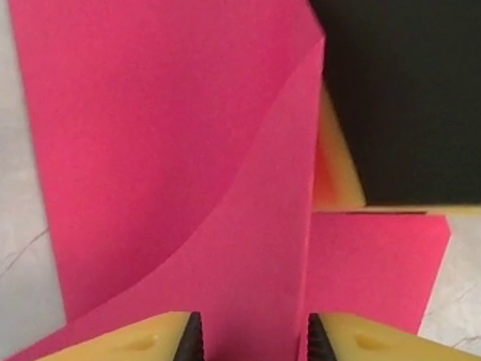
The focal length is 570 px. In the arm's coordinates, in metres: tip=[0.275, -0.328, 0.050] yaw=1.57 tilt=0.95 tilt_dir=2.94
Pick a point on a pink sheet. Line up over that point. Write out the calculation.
Pink sheet: at (169, 50)
Going straight down, the gripper lands at: (255, 341)
Error right in the picture ≈ -0.013 m
Error up in the picture ≈ 0.073 m
Picture right, in the arm's axes = (cos(yaw), sin(yaw)) = (cos(1.57), sin(1.57)) = (0.001, 1.000)
Picture up, in the arm's axes = (-sin(yaw), cos(yaw)) = (-1.000, 0.001)
Move = error right · picture right + error up · picture up = -0.013 · (0.001, 1.000) + 0.073 · (-1.000, 0.001) = (-0.073, -0.013) m
Target = tip + move = (0.275, -0.328) + (-0.073, -0.013) = (0.202, -0.341) m
Distance to move = √((-0.073)² + (-0.013)²) = 0.074 m
Lined up before moving (within 0.02 m)? 0.074 ≥ 0.02, so no
